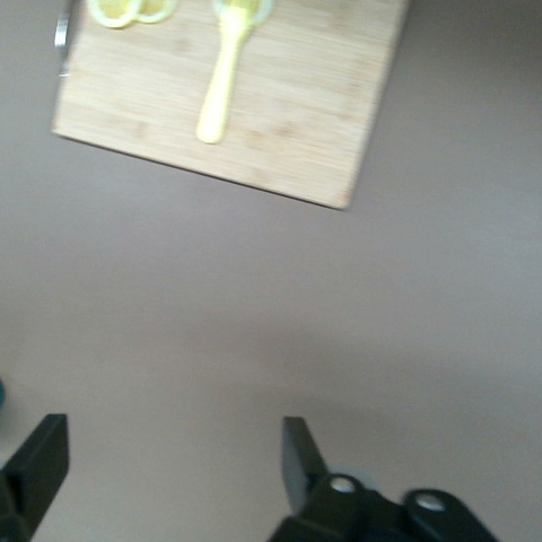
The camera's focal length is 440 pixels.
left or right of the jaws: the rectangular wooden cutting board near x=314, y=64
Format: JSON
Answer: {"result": "right"}
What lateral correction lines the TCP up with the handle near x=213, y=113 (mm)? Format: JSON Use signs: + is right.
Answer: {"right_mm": 20}
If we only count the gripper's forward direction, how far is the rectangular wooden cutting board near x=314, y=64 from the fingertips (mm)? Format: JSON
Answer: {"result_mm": 322}
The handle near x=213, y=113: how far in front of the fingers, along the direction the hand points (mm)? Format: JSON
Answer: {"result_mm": 328}
